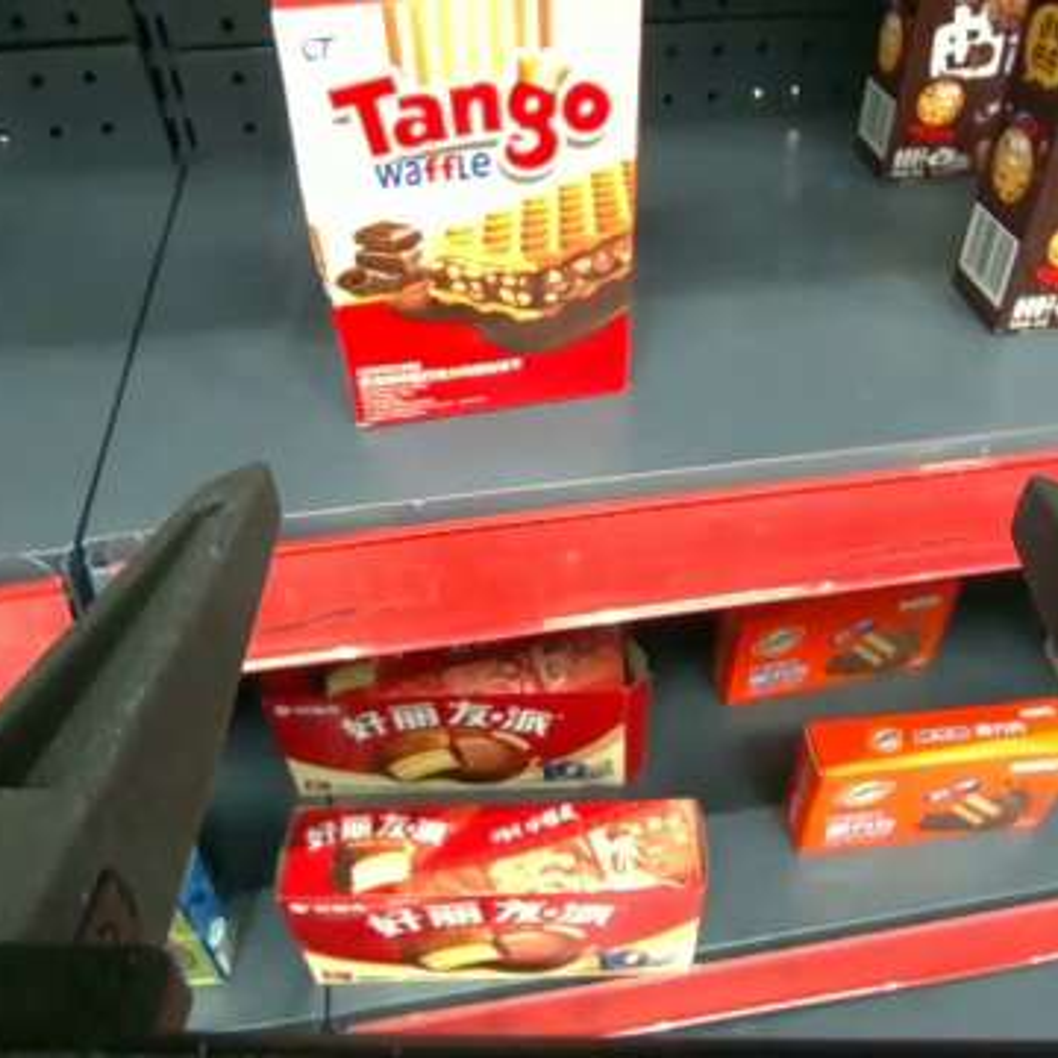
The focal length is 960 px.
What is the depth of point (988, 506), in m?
0.333
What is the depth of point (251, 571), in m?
0.110
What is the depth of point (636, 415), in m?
0.330
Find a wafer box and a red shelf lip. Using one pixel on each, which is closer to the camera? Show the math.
Wafer box: pixel (462, 98), depth ~ 25.8 cm
Red shelf lip: pixel (489, 577), depth ~ 30.2 cm
Depths: 25.8 < 30.2
Closer to the camera: wafer box
